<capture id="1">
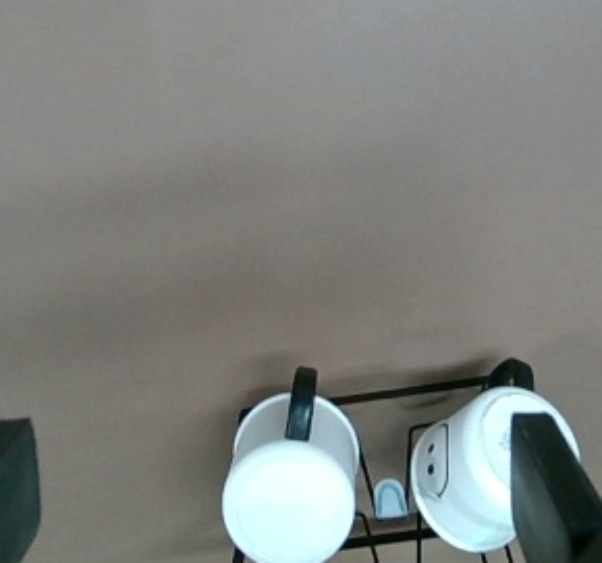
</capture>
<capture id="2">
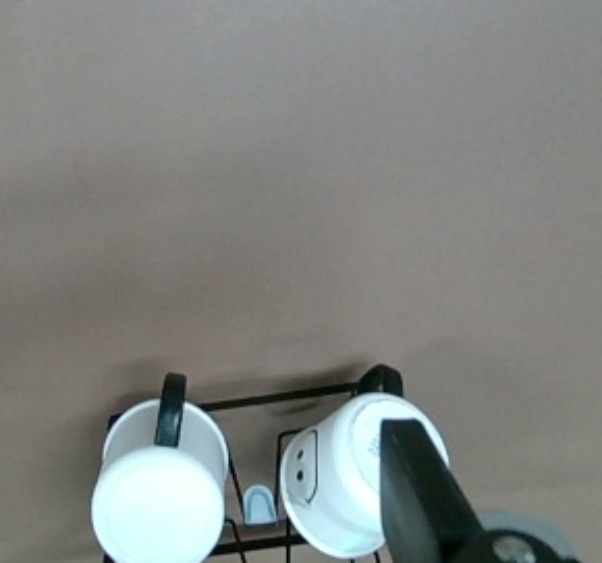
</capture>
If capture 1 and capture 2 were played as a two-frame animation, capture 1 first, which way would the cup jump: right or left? left
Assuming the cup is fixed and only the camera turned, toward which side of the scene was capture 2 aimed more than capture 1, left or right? right
